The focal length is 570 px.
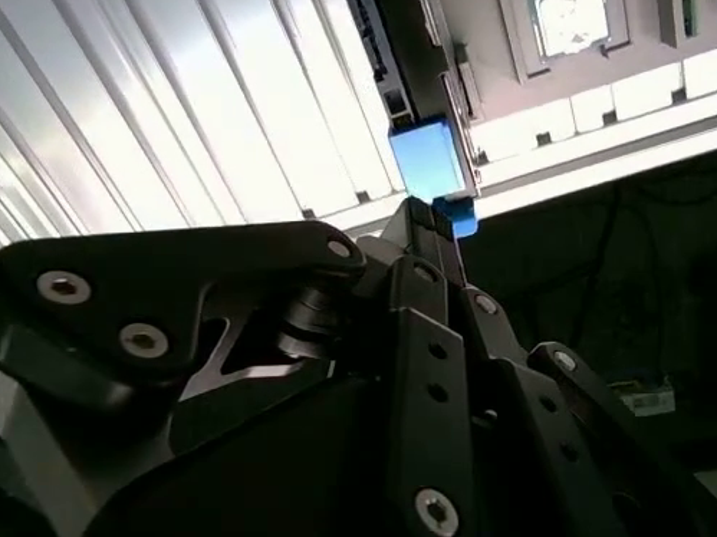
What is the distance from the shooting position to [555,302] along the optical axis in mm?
1376

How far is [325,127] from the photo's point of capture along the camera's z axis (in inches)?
13.94

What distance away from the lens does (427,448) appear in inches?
2.83

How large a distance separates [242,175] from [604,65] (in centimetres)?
22.8

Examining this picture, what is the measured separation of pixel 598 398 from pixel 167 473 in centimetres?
8.3

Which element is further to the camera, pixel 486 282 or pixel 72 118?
pixel 486 282

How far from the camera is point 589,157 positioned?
0.350 m

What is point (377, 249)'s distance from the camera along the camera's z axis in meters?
0.139

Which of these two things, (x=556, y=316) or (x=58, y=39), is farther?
(x=556, y=316)

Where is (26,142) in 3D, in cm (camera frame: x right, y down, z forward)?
(-21.7, -8.2, 37.8)

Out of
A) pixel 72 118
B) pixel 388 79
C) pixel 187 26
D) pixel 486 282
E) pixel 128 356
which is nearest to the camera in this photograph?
pixel 128 356

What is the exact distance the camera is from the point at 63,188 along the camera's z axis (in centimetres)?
39.3

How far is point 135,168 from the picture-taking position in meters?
0.381

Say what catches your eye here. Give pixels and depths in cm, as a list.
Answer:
- grey holder [648,46]: 30.1 cm
- disk [424,160]: 19.2 cm

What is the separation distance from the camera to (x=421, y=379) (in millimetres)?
84

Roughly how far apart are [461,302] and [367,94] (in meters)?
0.243

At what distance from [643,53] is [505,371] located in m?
0.277

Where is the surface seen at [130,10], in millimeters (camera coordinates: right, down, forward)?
(-130, -147, 328)
